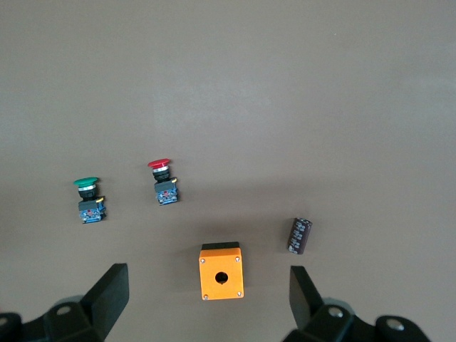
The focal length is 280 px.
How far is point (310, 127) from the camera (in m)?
0.503
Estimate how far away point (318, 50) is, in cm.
48.6
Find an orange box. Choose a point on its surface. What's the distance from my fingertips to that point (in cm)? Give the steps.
Where the fingertips would meet: pixel (211, 272), depth ≈ 16.4 cm
Orange box: pixel (221, 259), depth ≈ 46.9 cm
Forward = object depth - fingertip depth = 46.9 - 16.4 = 30.5 cm
Right of the fingertips ≈ -0.4 cm
Down from the fingertips ≈ 8.9 cm
Distance = sqrt(forward^2 + right^2 + down^2) = sqrt(30.5^2 + (-0.4)^2 + 8.9^2) = 31.8 cm
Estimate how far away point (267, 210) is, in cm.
52.1
